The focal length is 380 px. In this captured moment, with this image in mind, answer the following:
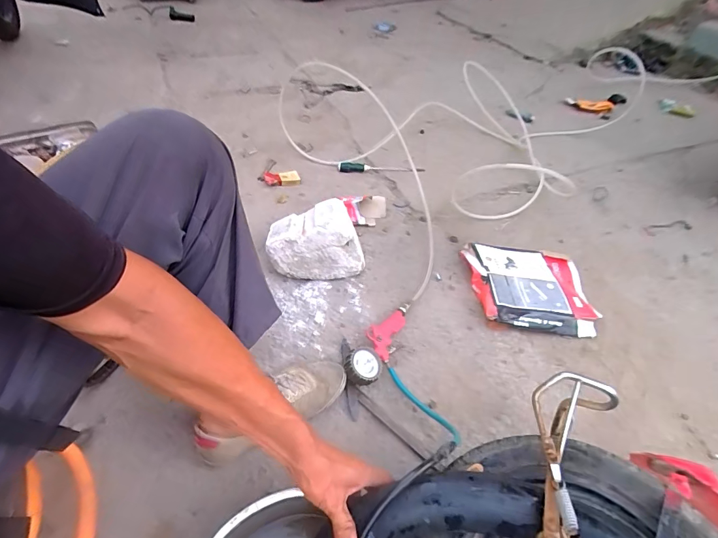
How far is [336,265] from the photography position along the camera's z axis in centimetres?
90.0

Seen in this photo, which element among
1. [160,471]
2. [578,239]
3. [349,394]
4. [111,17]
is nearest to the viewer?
[160,471]

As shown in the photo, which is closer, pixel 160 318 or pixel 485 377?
pixel 160 318

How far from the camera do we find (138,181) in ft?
1.233

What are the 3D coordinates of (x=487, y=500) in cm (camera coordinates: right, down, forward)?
(14.3, 25.7, 42.3)

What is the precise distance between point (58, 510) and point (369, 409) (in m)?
0.498

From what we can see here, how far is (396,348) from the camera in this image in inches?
31.97

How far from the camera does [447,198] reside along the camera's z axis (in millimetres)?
1219

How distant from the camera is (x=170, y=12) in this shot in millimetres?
2192

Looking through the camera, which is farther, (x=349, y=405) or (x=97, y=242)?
(x=349, y=405)

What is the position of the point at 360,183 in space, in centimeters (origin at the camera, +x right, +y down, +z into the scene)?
(0.7, -28.7, 127.3)

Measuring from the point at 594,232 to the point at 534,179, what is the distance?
24.3cm

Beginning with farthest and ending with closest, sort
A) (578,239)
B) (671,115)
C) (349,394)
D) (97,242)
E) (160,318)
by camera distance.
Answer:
(671,115) → (578,239) → (349,394) → (160,318) → (97,242)

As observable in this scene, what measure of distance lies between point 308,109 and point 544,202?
1.002 m

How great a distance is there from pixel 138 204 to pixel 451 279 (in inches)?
29.61

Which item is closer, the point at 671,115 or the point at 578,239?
the point at 578,239

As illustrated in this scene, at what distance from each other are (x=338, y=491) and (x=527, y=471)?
0.241 m

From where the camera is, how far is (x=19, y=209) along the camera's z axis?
9.50 inches

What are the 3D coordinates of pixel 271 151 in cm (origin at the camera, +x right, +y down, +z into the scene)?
(-29.8, -40.2, 130.0)

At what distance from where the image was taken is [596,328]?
0.873 m

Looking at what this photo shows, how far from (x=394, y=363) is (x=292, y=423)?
40.7 centimetres

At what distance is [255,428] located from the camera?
1.329ft

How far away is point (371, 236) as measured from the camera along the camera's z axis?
1.069 metres
